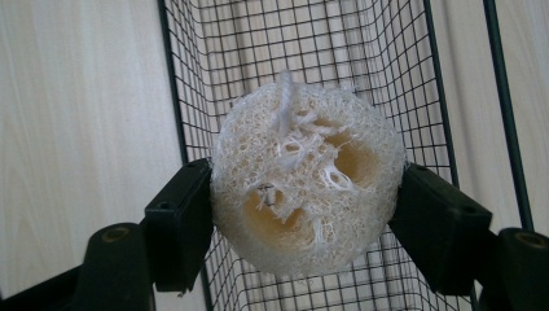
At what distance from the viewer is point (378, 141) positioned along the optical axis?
0.069m

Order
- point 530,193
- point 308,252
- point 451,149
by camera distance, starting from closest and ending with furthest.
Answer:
point 308,252 → point 451,149 → point 530,193

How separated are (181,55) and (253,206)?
0.656 ft

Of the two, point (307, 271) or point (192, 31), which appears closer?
point (307, 271)

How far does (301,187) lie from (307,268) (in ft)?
0.074

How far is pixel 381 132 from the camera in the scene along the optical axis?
0.069m

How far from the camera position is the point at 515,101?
22.7cm

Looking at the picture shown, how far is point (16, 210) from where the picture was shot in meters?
0.235

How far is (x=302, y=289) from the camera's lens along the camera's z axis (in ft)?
0.762

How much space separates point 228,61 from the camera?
233 millimetres

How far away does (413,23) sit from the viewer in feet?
0.733

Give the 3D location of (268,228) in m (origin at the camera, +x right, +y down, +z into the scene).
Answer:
(-0.001, 0.020, 0.075)

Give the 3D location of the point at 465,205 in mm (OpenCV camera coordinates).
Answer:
(44, 12, 65)

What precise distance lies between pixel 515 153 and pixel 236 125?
0.851 ft

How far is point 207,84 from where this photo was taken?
23.3 centimetres

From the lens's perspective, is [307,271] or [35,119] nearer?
[307,271]

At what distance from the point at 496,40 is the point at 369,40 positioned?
102mm

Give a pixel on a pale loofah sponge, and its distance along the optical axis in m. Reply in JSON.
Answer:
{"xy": [304, 188], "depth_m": 0.072}

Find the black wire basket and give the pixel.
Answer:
[389, 78]
